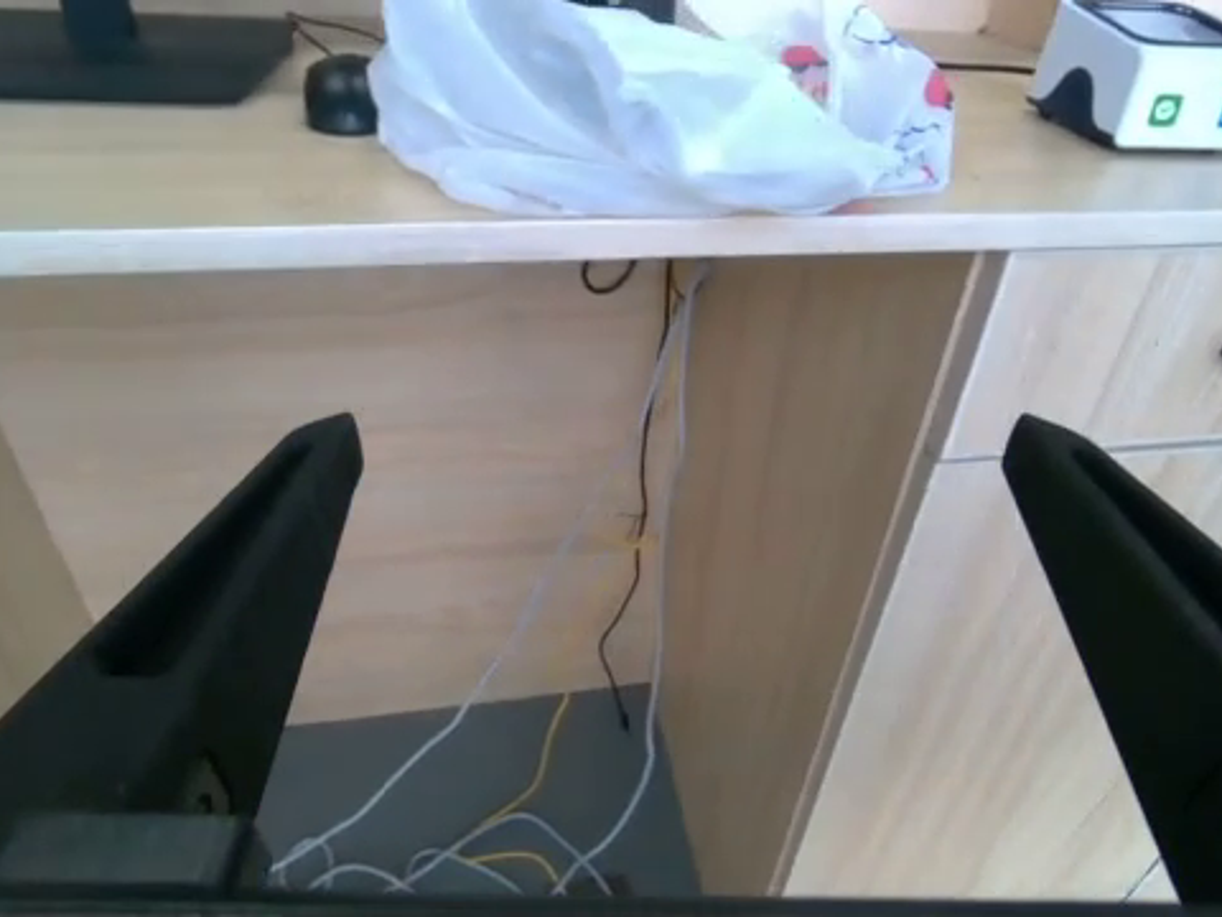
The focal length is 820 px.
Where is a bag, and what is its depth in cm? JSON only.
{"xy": [568, 110], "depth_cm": 31.5}
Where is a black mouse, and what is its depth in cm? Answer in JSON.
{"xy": [342, 113], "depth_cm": 43.7}
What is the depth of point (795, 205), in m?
0.317
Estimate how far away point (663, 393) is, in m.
0.927
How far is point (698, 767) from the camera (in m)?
1.037
